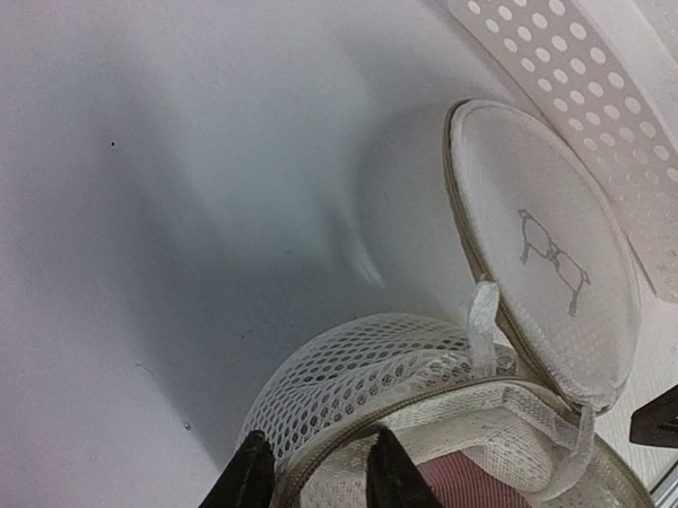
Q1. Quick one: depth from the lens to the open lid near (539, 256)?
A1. The camera is 6.3 in from the open lid near (539, 256).

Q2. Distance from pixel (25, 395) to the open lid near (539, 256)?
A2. Estimated: 11.5 in.

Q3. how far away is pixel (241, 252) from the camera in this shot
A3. It's about 7.3 in away.

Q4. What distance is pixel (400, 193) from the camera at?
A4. The camera is 7.7 in from pixel (400, 193).

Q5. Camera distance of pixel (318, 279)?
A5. The camera is 7.5 in from pixel (318, 279).

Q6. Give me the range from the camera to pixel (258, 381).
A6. Depth: 7.4 in.

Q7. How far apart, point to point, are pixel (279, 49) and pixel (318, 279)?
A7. approx 4.9 in

